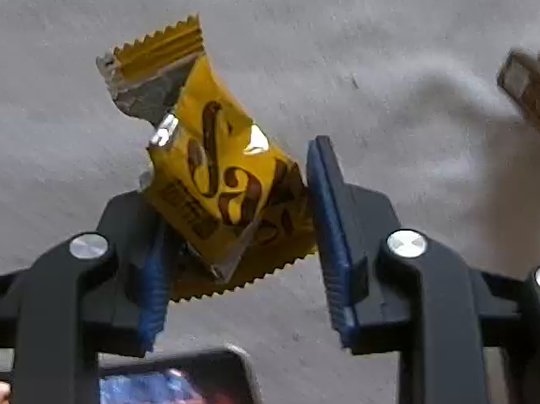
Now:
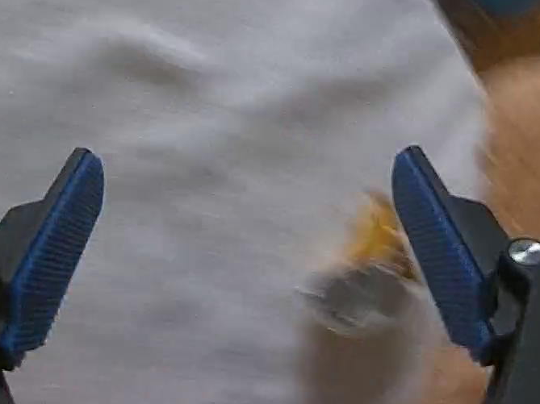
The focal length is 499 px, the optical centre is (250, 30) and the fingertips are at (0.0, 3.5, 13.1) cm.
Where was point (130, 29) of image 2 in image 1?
[449, 69]
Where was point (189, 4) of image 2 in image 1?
[493, 53]
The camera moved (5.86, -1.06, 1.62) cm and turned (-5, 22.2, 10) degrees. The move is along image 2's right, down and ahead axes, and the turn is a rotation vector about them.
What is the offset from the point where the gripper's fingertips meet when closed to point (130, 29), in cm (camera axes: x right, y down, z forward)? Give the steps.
In image 1: (449, 69)
Lens distortion: too large to triangulate
Estimated depth ≈ 23.6 cm
Right of the camera = (x − centre x) × depth / focal length = (130 − 250) × 23.6 / 499 = -5.7 cm
Down from the camera = (y − centre y) × depth / focal length = (29 − 30) × 23.6 / 499 = 0.0 cm
From the fingertips = (right, down, depth) − fingertips = (-5.7, 0.0, 23.6) − (0.0, 3.5, 13.1) = (-5.7, -3.5, 10.5) cm
Between the fingers? no
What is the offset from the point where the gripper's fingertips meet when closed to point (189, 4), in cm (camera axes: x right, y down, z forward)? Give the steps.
In image 1: (493, 53)
Lens distortion: too large to triangulate
Estimated depth ≈ 25.8 cm
Right of the camera = (x − centre x) × depth / focal length = (189 − 250) × 25.8 / 499 = -3.2 cm
Down from the camera = (y − centre y) × depth / focal length = (4 − 30) × 25.8 / 499 = -1.3 cm
From the fingertips = (right, down, depth) − fingertips = (-3.2, -1.3, 25.8) − (0.0, 3.5, 13.1) = (-3.2, -4.8, 12.7) cm
Between the fingers? no
